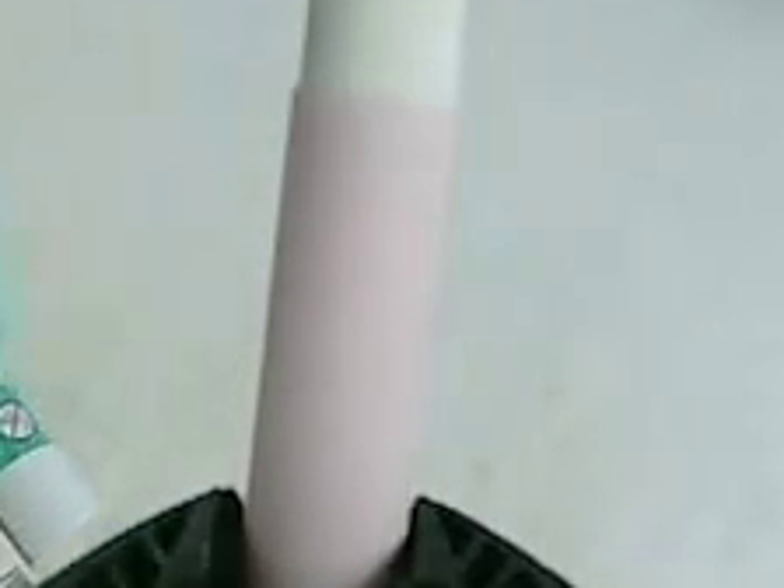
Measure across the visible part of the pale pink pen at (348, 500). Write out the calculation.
Actual size ≈ 1.3 cm
Opposite edges: (247, 490), (410, 507)
Size in the image = √((410 − 247)² + (507 − 490)²) = 164 px
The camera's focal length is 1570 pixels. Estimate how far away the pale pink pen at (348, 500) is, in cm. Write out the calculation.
Depth = focal length × actual size ÷ size in the image = 1570 × 1.3 ÷ 164 = 12.4 cm
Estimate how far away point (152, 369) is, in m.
0.39
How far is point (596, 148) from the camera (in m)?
0.44
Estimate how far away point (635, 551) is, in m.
0.41
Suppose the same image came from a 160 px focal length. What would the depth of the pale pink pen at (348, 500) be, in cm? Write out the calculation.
Depth = focal length × actual size ÷ size in the image = 160 × 1.3 ÷ 164 = 1.3 cm
